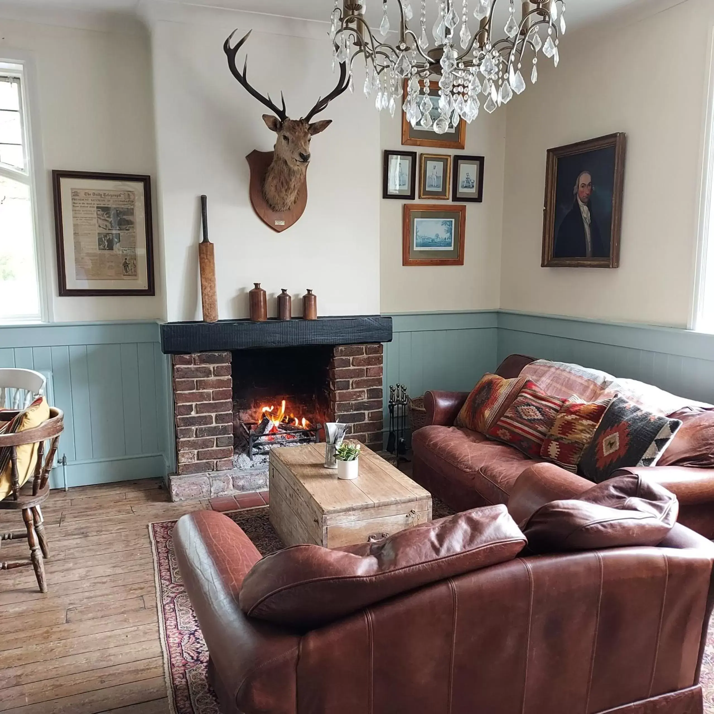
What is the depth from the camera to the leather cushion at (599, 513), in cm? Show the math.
Edge pixels: (522, 525), (677, 512)
Actual span parallel to the image plane ≈ 38.5 cm
Span in pixels = √((677 − 522)² + (525 − 512)²) = 156 px
Focal length ≈ 630 px
Depth = focal length × actual span ÷ span in pixels = 630 × 38.5 ÷ 156 = 155.5 cm
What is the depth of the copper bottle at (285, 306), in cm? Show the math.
Edge pixels: (284, 288), (284, 320)
Actual span parallel to the image plane ≈ 19.3 cm
Span in pixels = 320 − 288 = 32 px
Depth = focal length × actual span ÷ span in pixels = 630 × 19.3 ÷ 32 = 380.0 cm
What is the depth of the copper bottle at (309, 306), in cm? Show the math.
Edge pixels: (309, 289), (309, 320)
Actual span parallel to the image plane ≈ 19.3 cm
Span in pixels = 320 − 289 = 31 px
Depth = focal length × actual span ÷ span in pixels = 630 × 19.3 ÷ 31 = 392.2 cm
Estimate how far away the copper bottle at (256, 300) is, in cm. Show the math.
Edge pixels: (257, 283), (258, 321)
Actual span parallel to the image plane ≈ 23.3 cm
Span in pixels = √((258 − 257)² + (321 − 283)²) = 38 px
Depth = focal length × actual span ÷ span in pixels = 630 × 23.3 ÷ 38 = 386.3 cm
